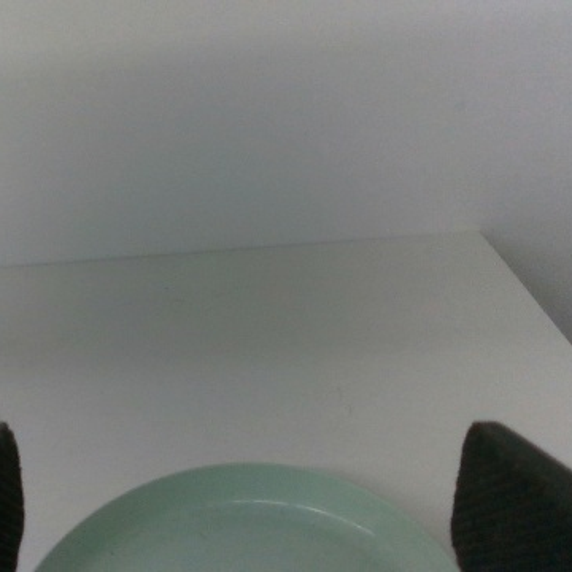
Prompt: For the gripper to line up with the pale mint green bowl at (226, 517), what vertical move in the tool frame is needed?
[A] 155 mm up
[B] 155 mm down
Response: [B]

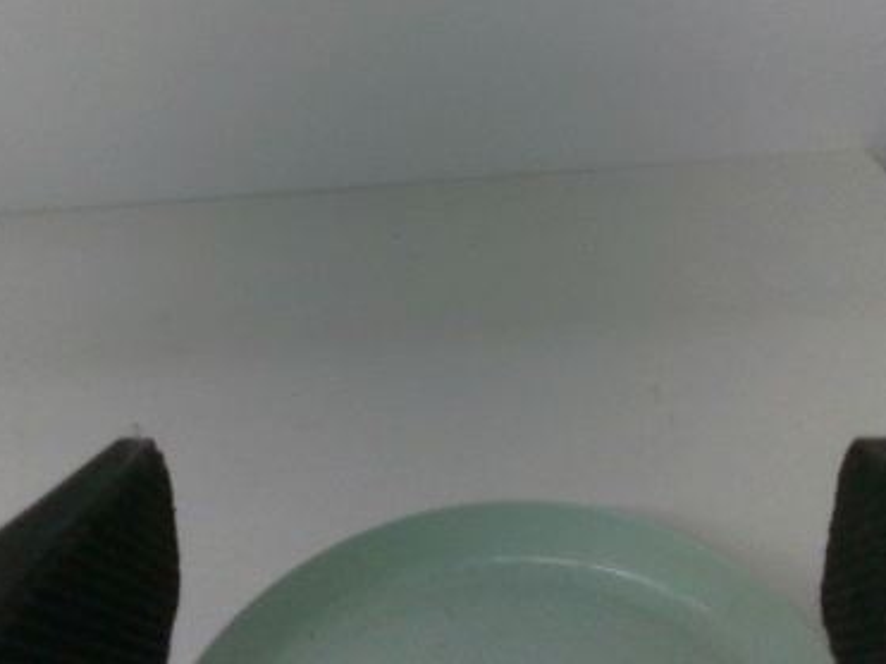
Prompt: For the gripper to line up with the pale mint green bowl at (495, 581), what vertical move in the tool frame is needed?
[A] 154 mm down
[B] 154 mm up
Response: [A]

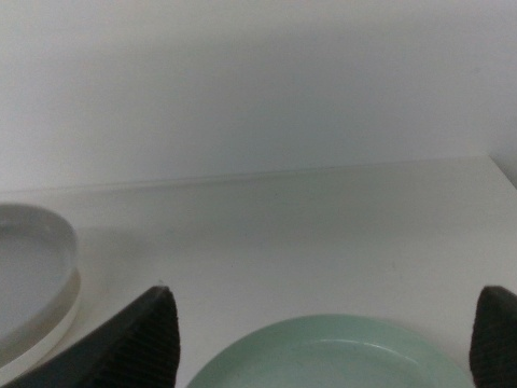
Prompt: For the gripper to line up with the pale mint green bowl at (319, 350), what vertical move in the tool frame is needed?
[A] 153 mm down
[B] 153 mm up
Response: [A]

